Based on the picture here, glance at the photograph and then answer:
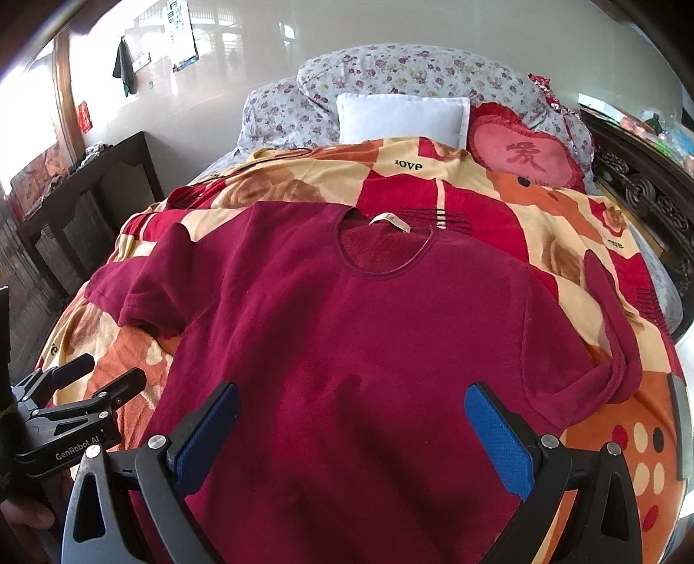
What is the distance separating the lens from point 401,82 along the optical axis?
61.8 cm

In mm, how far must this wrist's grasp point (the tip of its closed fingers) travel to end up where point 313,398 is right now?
82

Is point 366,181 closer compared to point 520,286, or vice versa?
point 520,286

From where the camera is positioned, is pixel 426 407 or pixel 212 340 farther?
pixel 212 340

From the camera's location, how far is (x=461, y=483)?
0.480 ft

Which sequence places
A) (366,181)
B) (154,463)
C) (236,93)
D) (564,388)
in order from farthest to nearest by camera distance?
(236,93), (366,181), (564,388), (154,463)

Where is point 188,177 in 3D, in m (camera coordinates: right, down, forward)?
(-1.012, -0.822, 1.324)

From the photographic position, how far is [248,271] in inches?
10.55

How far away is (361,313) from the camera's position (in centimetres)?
23.4

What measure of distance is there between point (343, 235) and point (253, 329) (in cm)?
13.3

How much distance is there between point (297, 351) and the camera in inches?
8.76

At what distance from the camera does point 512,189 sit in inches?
16.43

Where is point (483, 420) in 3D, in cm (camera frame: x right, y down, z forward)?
(5.5, 4.6, 9.3)

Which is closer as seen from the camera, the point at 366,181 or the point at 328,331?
the point at 328,331

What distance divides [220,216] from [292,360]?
0.836 feet

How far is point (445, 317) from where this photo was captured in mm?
218

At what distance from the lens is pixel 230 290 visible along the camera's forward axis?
259 mm

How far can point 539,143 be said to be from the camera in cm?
54.9

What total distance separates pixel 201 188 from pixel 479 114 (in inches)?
32.97

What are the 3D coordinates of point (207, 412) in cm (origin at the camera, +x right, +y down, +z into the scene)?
(-5.1, 3.8, 8.3)

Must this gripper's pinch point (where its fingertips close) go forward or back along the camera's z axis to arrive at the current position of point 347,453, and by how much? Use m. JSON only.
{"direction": "forward", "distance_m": 0.040}

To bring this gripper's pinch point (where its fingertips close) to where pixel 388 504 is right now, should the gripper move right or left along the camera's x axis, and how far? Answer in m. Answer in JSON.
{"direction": "right", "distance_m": 0.025}

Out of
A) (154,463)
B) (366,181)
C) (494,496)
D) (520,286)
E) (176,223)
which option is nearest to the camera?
(154,463)

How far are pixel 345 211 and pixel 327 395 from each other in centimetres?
20.7

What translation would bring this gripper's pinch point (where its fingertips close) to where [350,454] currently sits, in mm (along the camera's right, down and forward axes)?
(0, 67, 39)

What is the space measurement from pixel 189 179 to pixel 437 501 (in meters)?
1.866

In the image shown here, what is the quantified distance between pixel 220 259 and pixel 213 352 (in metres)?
0.115
